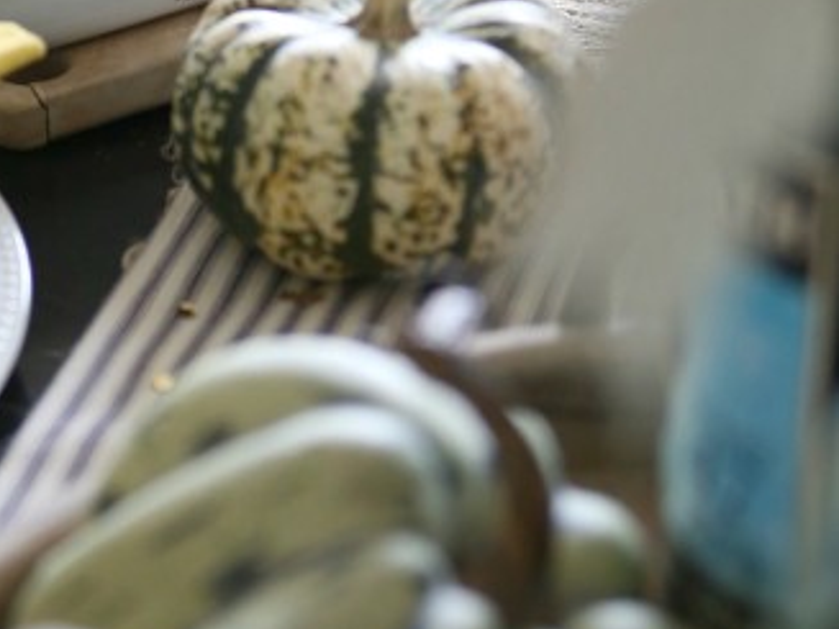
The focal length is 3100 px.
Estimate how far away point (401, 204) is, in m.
0.863
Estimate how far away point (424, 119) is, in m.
0.862
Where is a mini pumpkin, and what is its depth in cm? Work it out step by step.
Pixel: (373, 106)
Endpoints: (173, 127), (563, 80)
Apparent size = √((563 − 173)² + (127 − 80)²) = 393 px
Physical size ≈ 11.1 cm
Distance from the camera = focal length × physical size ÷ apparent size = 3100 × 11.1 ÷ 393 = 87.6 cm
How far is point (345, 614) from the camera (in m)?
0.590
